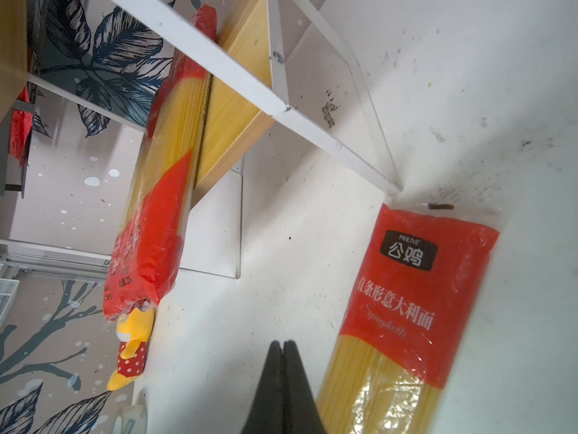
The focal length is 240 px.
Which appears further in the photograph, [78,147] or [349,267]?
[78,147]

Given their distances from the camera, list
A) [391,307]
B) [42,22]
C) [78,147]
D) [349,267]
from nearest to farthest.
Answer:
[391,307] < [349,267] < [42,22] < [78,147]

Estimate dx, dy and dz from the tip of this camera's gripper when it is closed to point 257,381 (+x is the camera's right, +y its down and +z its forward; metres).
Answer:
(-0.038, 0.149, 0.220)

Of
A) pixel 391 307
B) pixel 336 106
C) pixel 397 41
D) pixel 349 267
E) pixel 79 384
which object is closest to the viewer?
pixel 391 307

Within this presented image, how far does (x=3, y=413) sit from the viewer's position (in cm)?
54.8

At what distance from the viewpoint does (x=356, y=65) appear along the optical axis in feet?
1.064

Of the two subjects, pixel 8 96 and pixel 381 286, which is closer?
pixel 381 286

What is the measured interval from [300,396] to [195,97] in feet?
0.747

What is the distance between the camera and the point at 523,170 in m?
0.171

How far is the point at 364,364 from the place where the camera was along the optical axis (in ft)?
0.633

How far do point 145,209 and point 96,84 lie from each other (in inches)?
18.58

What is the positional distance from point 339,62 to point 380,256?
28.8 cm

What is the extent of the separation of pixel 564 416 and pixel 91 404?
926 millimetres

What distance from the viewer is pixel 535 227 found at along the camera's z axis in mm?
159

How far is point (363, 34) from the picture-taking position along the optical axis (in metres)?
0.333

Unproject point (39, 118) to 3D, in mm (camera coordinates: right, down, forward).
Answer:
(-522, -193, 493)

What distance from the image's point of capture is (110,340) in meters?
0.749

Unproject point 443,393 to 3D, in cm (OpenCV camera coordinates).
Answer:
(10.8, 11.5, 17.4)

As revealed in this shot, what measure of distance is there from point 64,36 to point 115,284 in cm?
47.2

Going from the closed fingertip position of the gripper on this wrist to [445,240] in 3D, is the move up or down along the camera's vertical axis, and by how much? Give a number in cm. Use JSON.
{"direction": "up", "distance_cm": 3.4}

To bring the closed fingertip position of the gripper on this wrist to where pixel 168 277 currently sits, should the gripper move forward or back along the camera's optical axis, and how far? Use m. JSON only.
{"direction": "forward", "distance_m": 0.067}

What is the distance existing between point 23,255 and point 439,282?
3.388 ft

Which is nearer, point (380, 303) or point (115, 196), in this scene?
point (380, 303)

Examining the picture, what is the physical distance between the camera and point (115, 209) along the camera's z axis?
2.244ft

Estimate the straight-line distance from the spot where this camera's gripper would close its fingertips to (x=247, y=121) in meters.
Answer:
0.123

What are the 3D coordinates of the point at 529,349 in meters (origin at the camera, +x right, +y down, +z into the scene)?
(0.143, 0.074, 0.149)

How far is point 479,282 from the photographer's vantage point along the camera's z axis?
16.4cm
